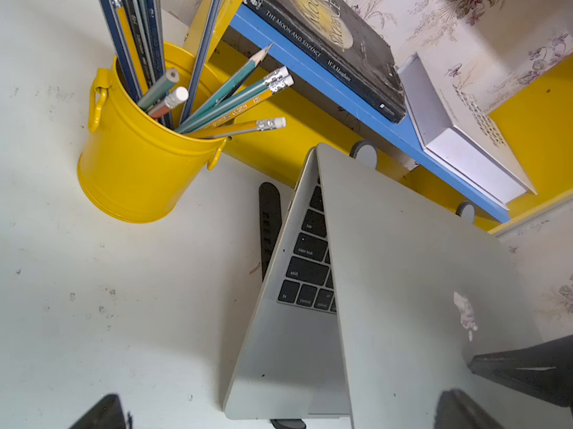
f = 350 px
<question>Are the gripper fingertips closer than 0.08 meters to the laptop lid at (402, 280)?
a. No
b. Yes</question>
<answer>a. No</answer>
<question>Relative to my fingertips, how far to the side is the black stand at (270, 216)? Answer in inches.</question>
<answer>0.7 inches left.</answer>
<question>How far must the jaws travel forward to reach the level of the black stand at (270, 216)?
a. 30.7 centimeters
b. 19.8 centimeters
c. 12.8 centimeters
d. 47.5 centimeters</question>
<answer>a. 30.7 centimeters</answer>
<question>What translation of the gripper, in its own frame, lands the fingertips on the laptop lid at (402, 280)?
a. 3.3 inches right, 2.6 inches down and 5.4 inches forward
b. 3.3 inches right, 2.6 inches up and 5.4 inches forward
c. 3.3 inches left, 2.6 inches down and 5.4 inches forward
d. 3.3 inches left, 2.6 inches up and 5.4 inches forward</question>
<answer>a. 3.3 inches right, 2.6 inches down and 5.4 inches forward</answer>
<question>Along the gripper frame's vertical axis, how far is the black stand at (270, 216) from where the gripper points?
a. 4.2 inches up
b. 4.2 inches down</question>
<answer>b. 4.2 inches down</answer>
